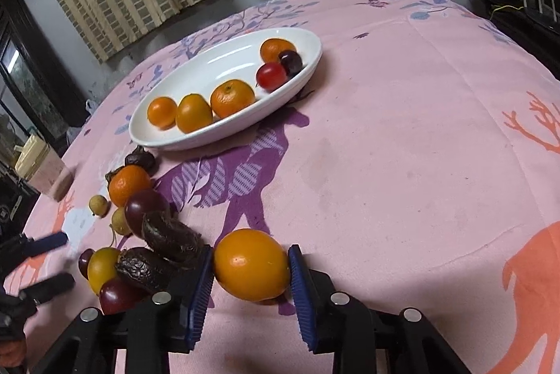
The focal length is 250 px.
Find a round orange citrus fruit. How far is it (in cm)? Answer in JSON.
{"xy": [252, 264], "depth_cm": 10.4}
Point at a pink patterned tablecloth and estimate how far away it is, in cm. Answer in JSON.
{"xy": [391, 164], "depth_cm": 13.9}
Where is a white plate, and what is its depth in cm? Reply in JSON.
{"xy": [186, 138], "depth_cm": 19.8}
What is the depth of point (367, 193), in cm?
13.6
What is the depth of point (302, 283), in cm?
9.1
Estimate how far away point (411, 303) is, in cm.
8.9
